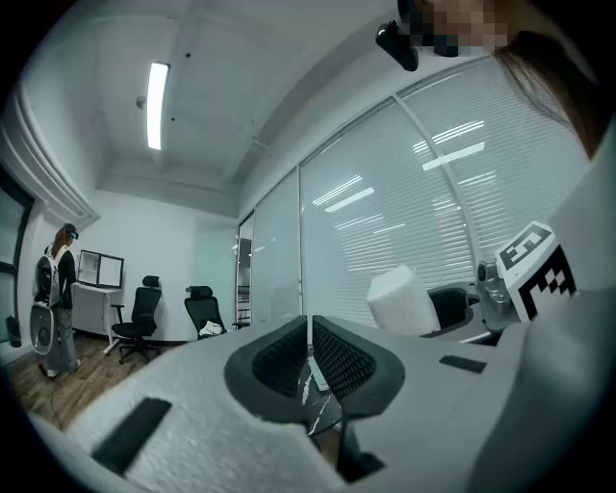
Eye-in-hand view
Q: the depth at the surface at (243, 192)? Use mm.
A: Roughly 3040 millimetres from the viewpoint.
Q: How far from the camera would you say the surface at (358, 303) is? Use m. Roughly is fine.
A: I'd say 0.80 metres.
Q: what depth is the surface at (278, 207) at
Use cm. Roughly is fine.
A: Roughly 167 centimetres from the viewpoint.
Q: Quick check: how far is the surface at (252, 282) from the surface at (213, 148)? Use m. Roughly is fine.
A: Roughly 2.69 metres in a straight line.
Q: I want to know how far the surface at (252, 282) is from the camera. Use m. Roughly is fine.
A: Looks like 1.91 metres.
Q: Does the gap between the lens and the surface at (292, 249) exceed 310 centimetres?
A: nope
